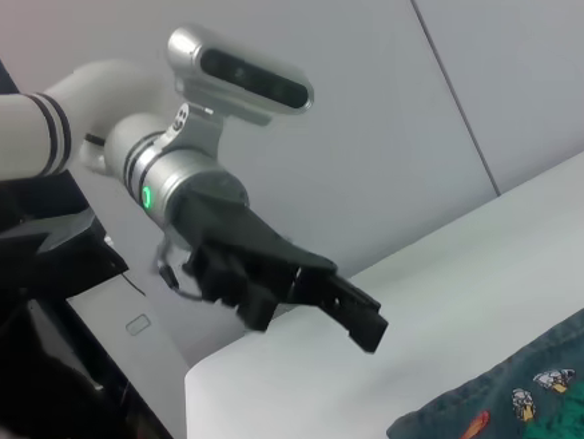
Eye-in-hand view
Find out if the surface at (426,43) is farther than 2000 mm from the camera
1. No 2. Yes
1.
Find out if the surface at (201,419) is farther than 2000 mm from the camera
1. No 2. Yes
1.
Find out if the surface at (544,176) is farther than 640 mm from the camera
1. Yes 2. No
1.
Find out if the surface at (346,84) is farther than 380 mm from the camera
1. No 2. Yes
2.
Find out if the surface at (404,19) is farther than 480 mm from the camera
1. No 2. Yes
2.
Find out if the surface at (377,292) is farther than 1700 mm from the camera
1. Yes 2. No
2.
